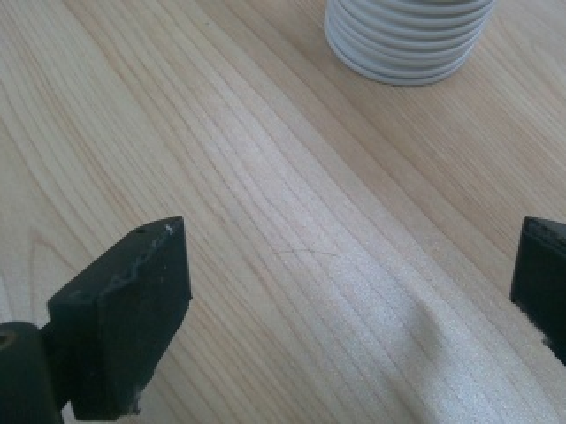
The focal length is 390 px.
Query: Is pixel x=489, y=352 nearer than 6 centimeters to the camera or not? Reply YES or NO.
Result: NO
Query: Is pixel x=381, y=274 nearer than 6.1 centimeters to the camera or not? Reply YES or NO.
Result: NO
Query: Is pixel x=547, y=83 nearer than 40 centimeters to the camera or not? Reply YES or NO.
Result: YES
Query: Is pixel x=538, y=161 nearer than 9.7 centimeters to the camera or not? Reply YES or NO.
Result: NO
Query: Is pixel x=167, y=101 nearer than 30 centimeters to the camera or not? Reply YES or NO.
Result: YES
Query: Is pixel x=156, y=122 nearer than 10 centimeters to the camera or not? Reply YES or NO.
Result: NO
